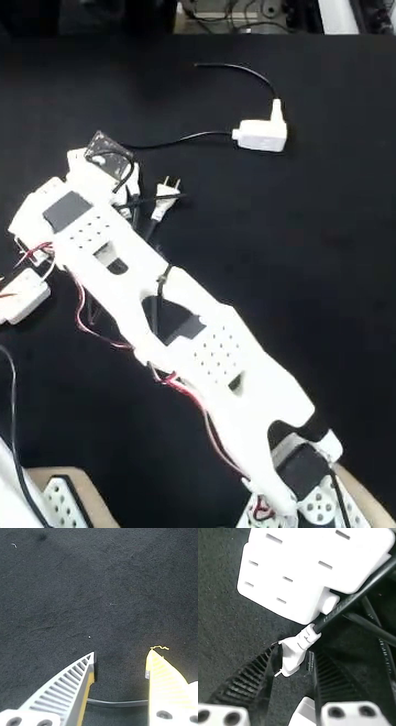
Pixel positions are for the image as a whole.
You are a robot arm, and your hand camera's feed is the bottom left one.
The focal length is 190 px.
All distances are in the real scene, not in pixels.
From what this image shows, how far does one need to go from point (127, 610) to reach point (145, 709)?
0.351ft

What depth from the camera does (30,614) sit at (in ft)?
0.717

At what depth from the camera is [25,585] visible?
0.236 meters

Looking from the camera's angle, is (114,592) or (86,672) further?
(114,592)

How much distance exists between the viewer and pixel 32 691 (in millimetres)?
183

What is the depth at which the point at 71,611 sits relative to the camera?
22.1 cm

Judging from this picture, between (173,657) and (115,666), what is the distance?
0.063 m

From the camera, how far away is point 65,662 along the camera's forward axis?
194mm

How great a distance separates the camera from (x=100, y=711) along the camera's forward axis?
17.5 cm

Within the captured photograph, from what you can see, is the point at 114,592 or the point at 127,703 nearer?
the point at 127,703

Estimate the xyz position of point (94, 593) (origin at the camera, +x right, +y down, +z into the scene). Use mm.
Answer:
(-5, -42, 232)

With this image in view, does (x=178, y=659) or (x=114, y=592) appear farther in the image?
(x=114, y=592)

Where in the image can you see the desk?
(101,581)

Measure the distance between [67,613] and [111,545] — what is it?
4.89 inches

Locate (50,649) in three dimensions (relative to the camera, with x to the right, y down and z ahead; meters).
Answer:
(-0.051, 0.024, 0.200)

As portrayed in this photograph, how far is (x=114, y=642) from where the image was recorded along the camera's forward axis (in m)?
0.204

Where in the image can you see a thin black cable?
[115, 703]

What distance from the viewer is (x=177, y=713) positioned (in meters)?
0.076
